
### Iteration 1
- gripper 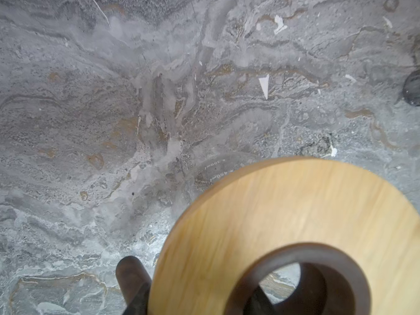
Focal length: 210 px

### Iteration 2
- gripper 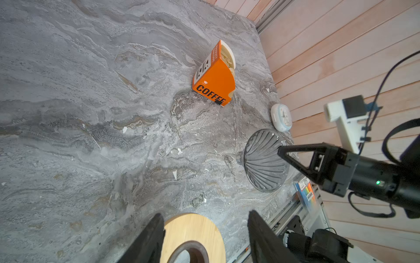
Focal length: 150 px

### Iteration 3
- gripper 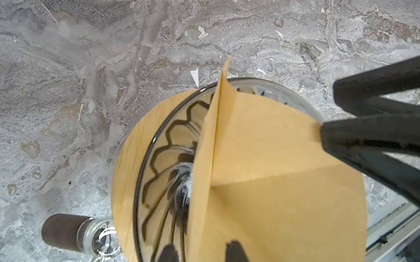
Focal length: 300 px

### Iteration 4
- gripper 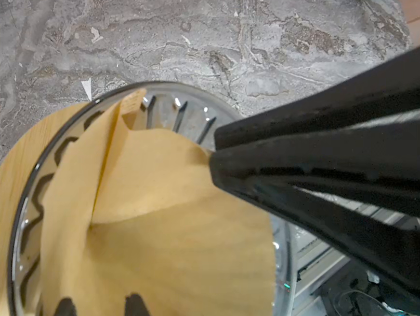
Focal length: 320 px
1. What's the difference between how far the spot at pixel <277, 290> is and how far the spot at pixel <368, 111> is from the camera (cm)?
About 3.0 cm.
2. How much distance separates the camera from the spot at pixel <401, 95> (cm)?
About 10.8 cm.
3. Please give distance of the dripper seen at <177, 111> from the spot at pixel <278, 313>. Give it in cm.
About 7.9 cm.
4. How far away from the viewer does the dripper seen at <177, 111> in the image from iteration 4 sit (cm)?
About 12.7 cm.
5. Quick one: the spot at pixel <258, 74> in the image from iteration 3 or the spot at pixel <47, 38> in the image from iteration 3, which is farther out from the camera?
The spot at pixel <258, 74> in the image from iteration 3.
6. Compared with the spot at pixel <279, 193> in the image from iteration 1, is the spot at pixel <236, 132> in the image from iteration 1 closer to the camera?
No.
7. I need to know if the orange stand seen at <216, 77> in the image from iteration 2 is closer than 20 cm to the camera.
No.
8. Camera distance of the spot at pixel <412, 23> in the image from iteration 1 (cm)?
About 21.6 cm.
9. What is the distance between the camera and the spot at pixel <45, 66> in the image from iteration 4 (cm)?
About 24.8 cm.
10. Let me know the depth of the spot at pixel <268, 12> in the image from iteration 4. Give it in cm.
About 43.0 cm.
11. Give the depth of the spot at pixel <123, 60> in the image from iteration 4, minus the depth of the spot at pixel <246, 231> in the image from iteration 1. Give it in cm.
22.1 cm.
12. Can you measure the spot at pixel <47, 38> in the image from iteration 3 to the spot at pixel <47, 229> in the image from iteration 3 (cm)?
About 16.0 cm.
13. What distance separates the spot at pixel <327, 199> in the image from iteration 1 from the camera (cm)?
About 8.0 cm.
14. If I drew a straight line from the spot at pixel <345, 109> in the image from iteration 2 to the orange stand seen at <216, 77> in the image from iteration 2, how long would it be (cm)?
About 24.7 cm.
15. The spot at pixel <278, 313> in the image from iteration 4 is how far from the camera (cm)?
About 14.1 cm.
